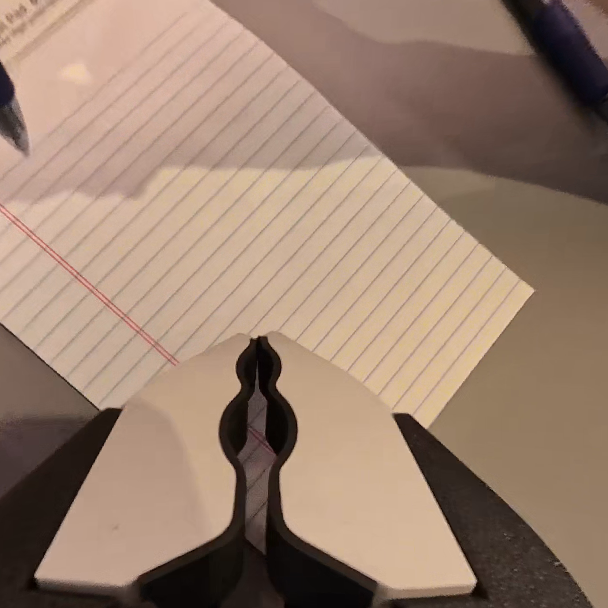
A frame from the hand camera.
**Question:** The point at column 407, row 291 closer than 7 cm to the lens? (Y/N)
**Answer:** N

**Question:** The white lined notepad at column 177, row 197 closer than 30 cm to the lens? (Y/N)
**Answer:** Y

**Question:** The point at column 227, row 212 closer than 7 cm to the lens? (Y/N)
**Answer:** N

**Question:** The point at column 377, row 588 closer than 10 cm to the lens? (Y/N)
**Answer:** Y

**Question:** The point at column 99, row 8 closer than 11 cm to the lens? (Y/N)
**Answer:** N

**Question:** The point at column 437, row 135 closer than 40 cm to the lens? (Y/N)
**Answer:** Y

